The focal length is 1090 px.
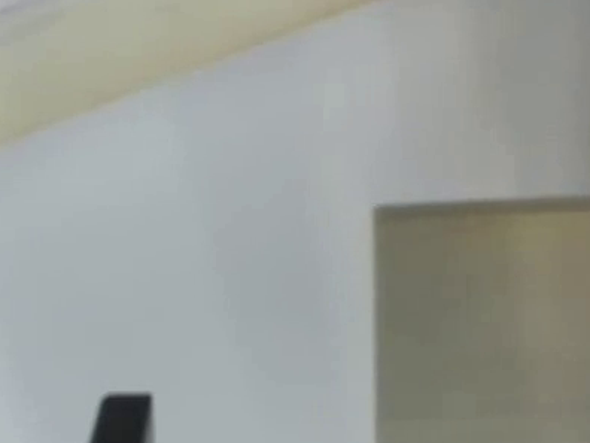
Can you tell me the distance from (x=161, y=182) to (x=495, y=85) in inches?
3.36

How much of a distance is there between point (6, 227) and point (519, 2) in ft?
0.456

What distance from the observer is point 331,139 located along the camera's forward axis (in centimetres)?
27.3

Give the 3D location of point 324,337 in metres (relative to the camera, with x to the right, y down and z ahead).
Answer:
(0.008, 0.032, 0.301)

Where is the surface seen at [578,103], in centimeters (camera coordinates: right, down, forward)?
(6.8, -2.8, 27.1)

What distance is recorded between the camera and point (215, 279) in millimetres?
292

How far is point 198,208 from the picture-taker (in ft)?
0.925

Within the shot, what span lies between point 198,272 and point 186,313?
14 mm

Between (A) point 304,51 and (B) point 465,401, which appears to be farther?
(A) point 304,51

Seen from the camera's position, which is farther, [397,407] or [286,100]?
[286,100]

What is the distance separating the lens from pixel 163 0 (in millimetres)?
214

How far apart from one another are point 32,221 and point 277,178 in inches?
2.57

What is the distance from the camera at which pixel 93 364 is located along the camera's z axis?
12.00 inches

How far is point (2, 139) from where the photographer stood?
0.733ft

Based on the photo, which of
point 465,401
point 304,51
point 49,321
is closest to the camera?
point 465,401

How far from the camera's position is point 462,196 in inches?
11.14

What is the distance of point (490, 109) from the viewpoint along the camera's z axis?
270 millimetres

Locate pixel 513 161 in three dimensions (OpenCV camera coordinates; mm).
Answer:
(54, -14, 277)

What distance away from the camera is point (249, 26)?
0.219 meters

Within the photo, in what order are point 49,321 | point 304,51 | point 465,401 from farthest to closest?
point 49,321 > point 304,51 > point 465,401

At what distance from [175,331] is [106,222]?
0.037 meters
